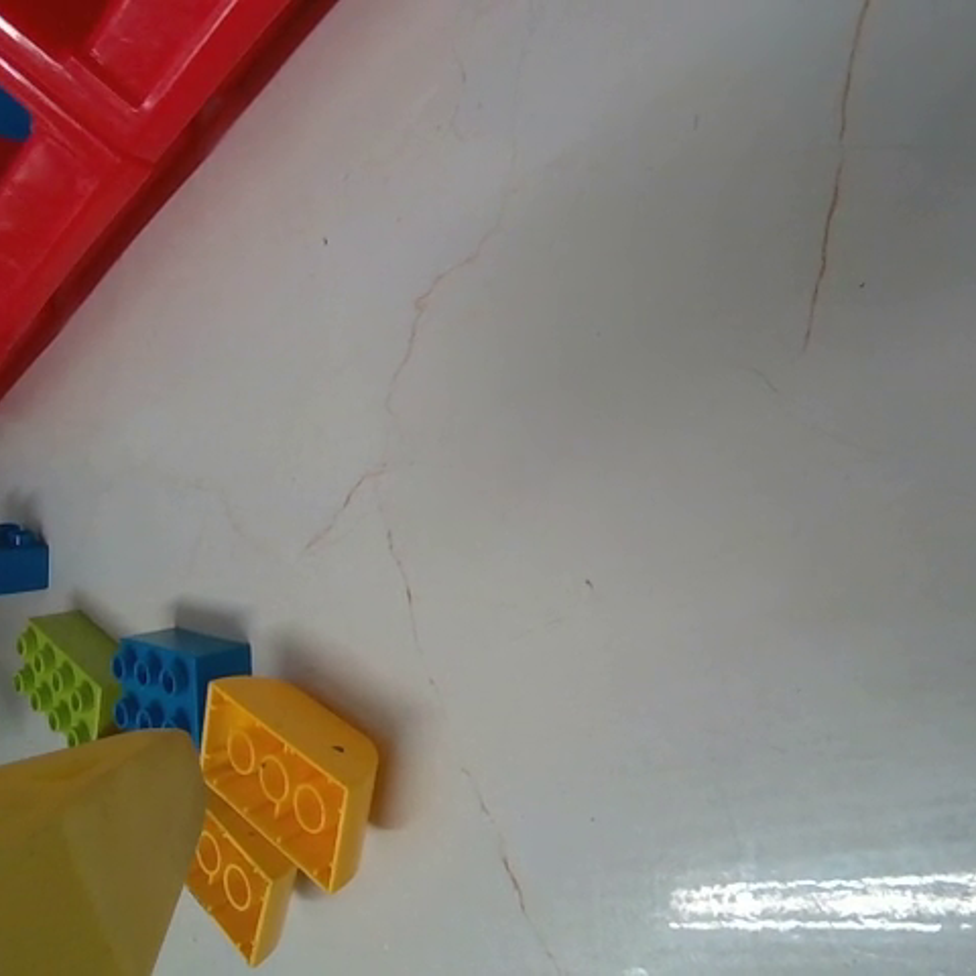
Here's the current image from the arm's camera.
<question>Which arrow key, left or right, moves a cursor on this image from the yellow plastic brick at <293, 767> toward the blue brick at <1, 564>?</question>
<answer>left</answer>
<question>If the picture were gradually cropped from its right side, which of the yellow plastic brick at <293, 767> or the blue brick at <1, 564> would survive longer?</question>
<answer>the blue brick</answer>
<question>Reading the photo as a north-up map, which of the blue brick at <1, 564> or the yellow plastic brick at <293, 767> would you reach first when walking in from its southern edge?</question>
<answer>the yellow plastic brick</answer>
